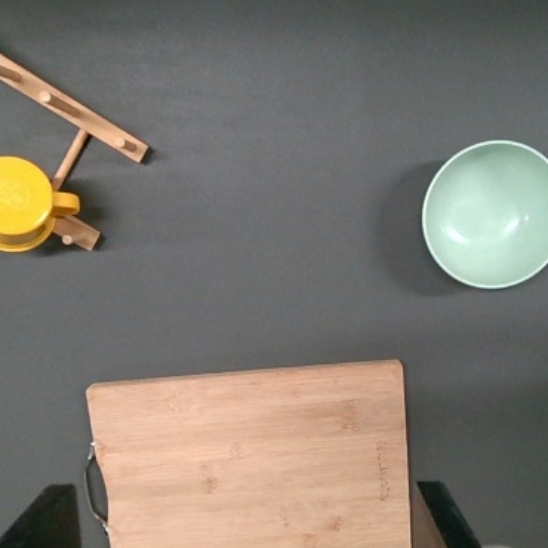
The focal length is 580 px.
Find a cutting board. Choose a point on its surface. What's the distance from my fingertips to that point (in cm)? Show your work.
Where the fingertips would meet: pixel (248, 519), depth ≈ 16.4 cm
Cutting board: pixel (255, 474), depth ≈ 61.5 cm
Forward = object depth - fingertip depth = 61.5 - 16.4 = 45.1 cm
Right of the fingertips ≈ -2.1 cm
Down from the fingertips ≈ 12.2 cm
Distance = √(forward² + right² + down²) = √(45.1² + (-2.1)² + 12.2²) = 46.8 cm
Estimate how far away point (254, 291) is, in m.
0.595
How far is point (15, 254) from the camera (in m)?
0.589
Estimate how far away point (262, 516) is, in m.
0.624
